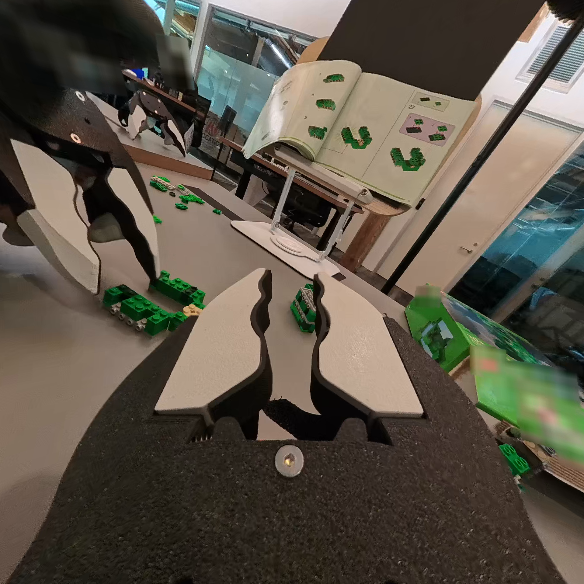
Question: Which one's further back, the surface at (178,328) or the surface at (257,104)?
Answer: the surface at (257,104)

Question: how far away is the surface at (311,299) from the camera in this shot
Answer: 11.7 inches

Question: Please tell me the depth of the surface at (366,236) as seen from the camera.
Answer: 96.9 inches

Question: Camera-wise, the surface at (113,234) or the surface at (278,118), which is closer?
Answer: the surface at (113,234)

Question: Find out if the surface at (167,249) is farther than 20 inches from the camera
Return a boolean.
Answer: false

